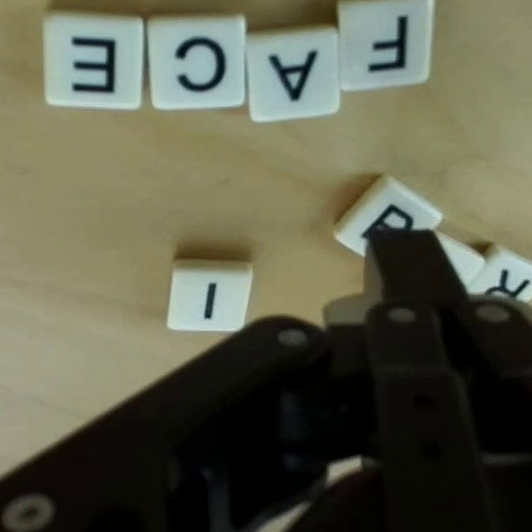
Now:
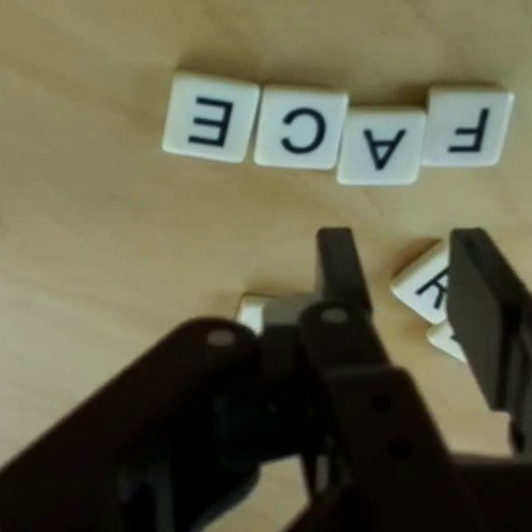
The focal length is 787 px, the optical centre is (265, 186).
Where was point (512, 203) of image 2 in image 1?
[453, 123]
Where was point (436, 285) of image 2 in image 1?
[381, 225]
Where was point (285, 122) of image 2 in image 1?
[179, 57]
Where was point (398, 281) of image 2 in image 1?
[341, 226]
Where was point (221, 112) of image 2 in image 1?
[103, 52]
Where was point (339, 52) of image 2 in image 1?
out of view
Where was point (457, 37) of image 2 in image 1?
out of view
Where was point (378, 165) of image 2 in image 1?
[292, 96]
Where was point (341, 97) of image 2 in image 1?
[237, 20]
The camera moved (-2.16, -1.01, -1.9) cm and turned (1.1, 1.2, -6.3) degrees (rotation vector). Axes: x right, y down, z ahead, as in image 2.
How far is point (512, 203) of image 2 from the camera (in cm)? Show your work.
Match in image 1: (453, 123)
Lens distortion: small
Without the rotation = (453, 123) rotated by (-1.1, -1.2, 6.3) degrees = (440, 158)
Disparity in x = 440 − 512 = -72 px
Pixels from centre = 440 − 265 = 175 px
Depth = (focal length × move right − pixels from centre × move ahead) / disparity = (787 × (-2.16) − 175 × (-1.9)) / (-72) = (-1699.92 − (-332.5)) / (-72) = -1367.42 / (-72) = 19.0 cm
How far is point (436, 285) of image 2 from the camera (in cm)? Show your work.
Match in image 1: (381, 225)
Lens distortion: small
Without the rotation = (381, 225) rotated by (-1.1, -1.2, 6.3) degrees = (359, 252)
Disparity in x = 359 − 436 = -77 px
Pixels from centre = 359 − 265 = 94 px
Depth = (focal length × move right − pixels from centre × move ahead) / disparity = (787 × (-2.16) − 94 × (-1.9)) / (-77) = (-1699.92 − (-178.6)) / (-77) = -1521.32 / (-77) = 19.8 cm
